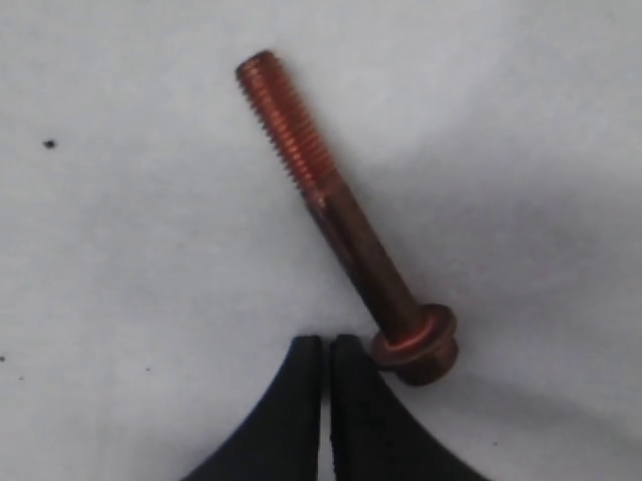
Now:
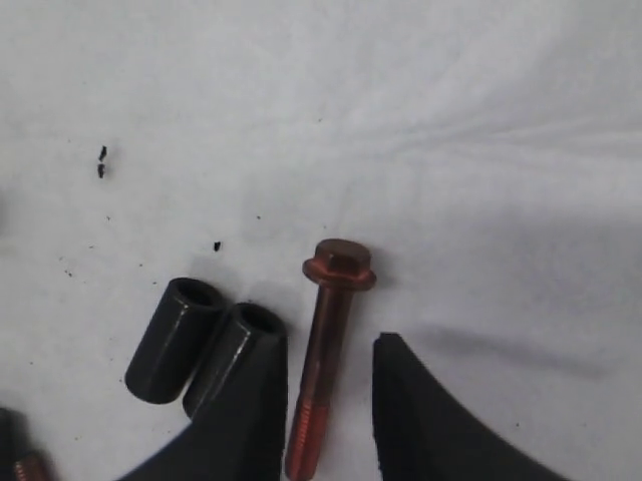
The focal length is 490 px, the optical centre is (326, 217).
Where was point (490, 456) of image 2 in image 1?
on the gripper
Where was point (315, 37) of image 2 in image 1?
out of view
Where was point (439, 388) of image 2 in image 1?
on the gripper
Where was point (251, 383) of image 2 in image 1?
on the gripper
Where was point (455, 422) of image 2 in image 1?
on the gripper
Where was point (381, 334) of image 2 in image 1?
on the gripper
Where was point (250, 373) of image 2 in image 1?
on the gripper
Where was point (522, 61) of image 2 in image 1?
out of view
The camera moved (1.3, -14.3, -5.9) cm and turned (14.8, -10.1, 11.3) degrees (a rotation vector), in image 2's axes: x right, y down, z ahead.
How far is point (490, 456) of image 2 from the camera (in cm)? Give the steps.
Match in image 1: it moves with the camera, so can't triangulate
Estimated depth ≈ 6.6 cm
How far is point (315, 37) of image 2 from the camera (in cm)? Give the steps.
Match in image 1: out of view, so can't triangulate
Estimated depth ≈ 13.9 cm
